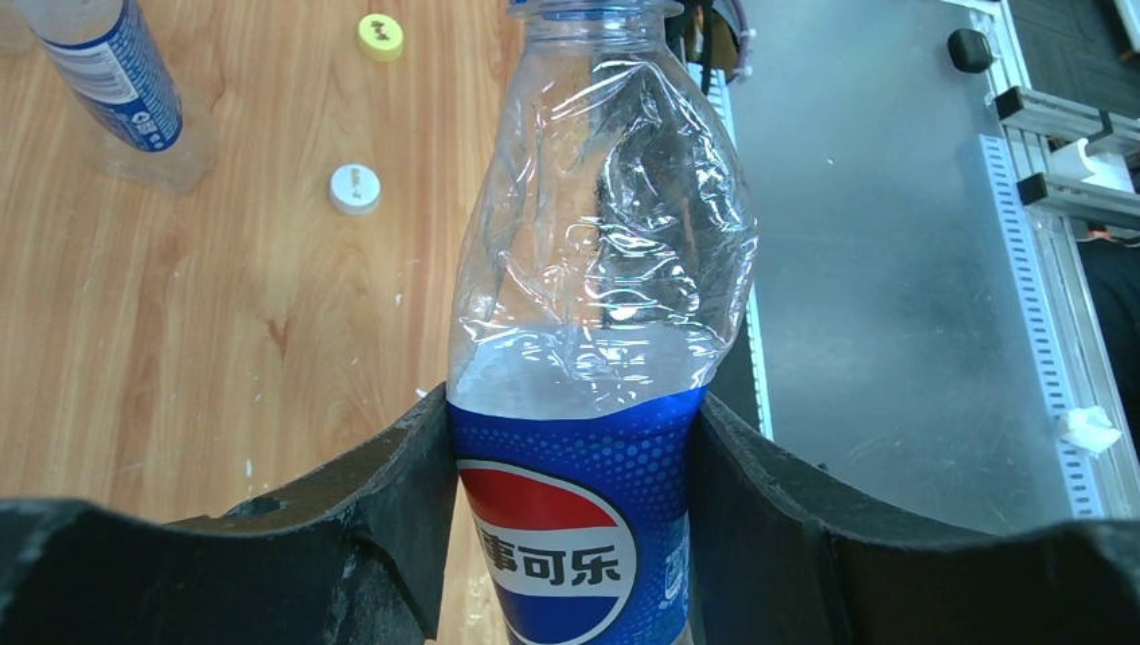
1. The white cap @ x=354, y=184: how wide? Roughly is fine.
3 centimeters
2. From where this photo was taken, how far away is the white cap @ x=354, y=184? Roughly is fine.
36 centimeters
